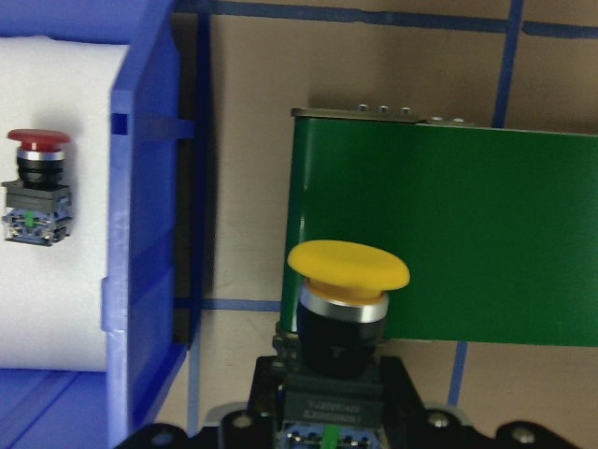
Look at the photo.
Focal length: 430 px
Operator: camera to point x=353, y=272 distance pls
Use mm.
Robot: Approximately 155 millimetres.
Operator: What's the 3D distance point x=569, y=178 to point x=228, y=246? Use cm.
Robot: Approximately 26.0 centimetres.
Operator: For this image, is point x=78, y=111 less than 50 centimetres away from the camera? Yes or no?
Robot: Yes.
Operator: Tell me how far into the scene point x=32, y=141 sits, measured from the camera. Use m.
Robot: Approximately 0.300 metres.
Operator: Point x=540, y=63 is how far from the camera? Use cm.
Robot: Approximately 33.8 centimetres.
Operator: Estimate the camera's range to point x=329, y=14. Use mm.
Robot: Approximately 327 millimetres.
